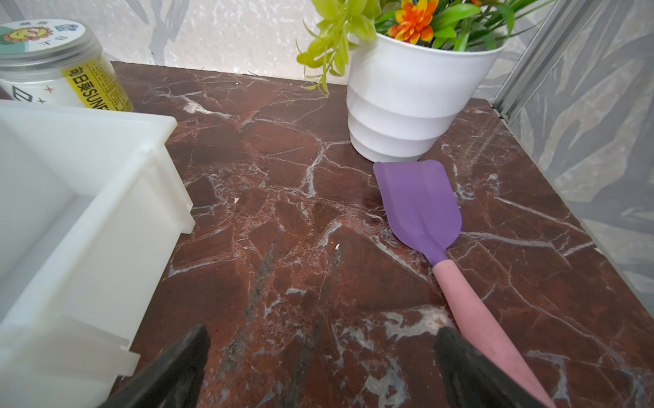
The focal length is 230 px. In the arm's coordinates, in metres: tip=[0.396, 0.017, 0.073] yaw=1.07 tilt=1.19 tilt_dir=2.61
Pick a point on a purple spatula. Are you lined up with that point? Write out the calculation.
Purple spatula: pixel (423, 213)
Where the gripper would land if lowered vertically: (313, 364)
Gap right in the image: about 0.097 m
Gap up in the image: about 0.110 m
Image right, in the arm's axes = (cos(yaw), sin(yaw)) = (cos(1.07), sin(1.07)) = (0.480, 0.877)
Image up, in the arm's axes = (-sin(yaw), cos(yaw)) = (-0.877, 0.480)
Move = gap right * image right + gap up * image up = 0.097 * (0.480, 0.877) + 0.110 * (-0.877, 0.480) = (-0.050, 0.138) m
New position = tip + move = (0.396, 0.017) + (-0.050, 0.138) = (0.346, 0.155) m
Distance to move = sqrt((-0.050)^2 + 0.138^2) = 0.147 m
Lined up (within 0.02 m)? 0.147 >= 0.02, so no
